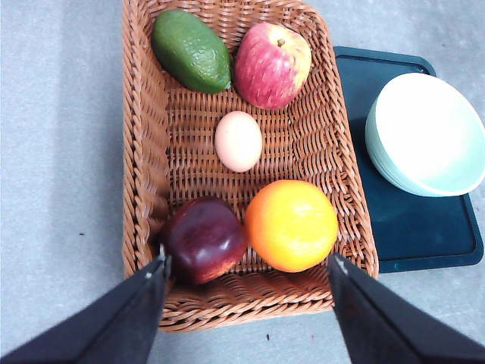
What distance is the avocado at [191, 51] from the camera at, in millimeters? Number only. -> 302
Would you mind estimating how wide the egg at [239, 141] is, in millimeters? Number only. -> 43
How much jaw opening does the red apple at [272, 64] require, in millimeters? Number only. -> 69
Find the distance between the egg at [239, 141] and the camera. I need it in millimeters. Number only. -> 304
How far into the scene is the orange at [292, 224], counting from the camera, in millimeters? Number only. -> 267
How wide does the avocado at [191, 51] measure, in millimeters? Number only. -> 56
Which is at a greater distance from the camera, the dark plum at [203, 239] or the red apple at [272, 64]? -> red apple
